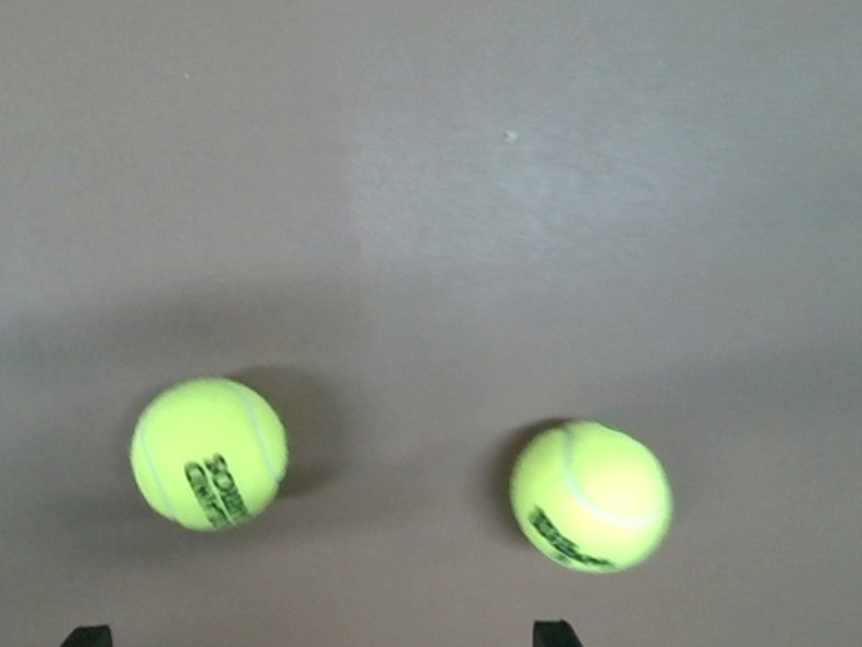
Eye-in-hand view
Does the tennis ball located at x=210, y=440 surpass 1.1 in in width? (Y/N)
Y
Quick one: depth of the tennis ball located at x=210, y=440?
The tennis ball located at x=210, y=440 has a depth from the camera of 11 in.
